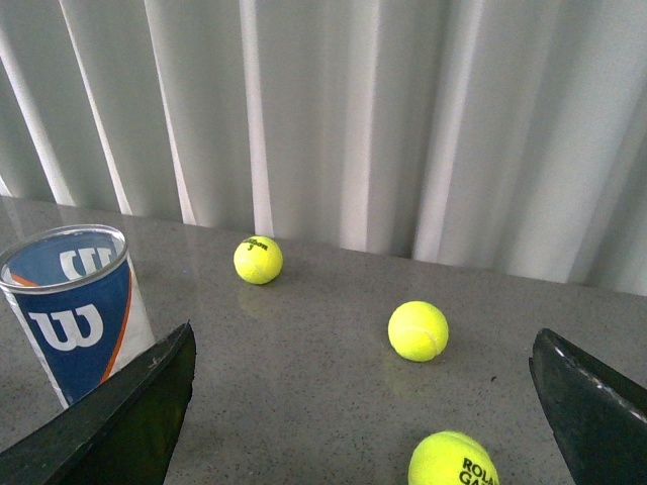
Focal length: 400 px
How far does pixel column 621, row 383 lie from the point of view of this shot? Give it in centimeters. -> About 7.7 cm.
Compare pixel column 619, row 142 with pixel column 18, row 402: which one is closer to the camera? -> Pixel column 18, row 402.
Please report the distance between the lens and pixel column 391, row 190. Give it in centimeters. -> About 62.7 cm.
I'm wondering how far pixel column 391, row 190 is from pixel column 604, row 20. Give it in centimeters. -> About 32.3 cm.
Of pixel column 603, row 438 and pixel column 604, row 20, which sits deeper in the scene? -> Pixel column 604, row 20.
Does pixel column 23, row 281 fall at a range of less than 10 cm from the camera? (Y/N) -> N.
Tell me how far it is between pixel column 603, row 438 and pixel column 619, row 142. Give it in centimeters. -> About 55.7 cm.
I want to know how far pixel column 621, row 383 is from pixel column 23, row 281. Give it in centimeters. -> About 30.3 cm.
